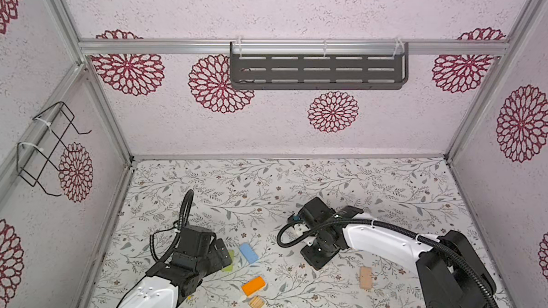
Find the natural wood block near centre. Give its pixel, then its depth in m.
(256, 303), 0.884 m
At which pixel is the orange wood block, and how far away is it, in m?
(249, 288), 0.926 m
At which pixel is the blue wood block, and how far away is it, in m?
(250, 254), 0.983 m
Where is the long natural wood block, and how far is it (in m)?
(365, 272), 0.948 m
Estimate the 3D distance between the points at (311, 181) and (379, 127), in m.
0.307
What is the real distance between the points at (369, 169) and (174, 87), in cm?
70.7
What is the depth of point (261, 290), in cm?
92.5
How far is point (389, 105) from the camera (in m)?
1.134
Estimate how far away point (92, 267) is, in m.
1.017
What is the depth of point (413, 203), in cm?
111.6
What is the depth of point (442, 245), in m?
0.540
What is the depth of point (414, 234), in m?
0.571
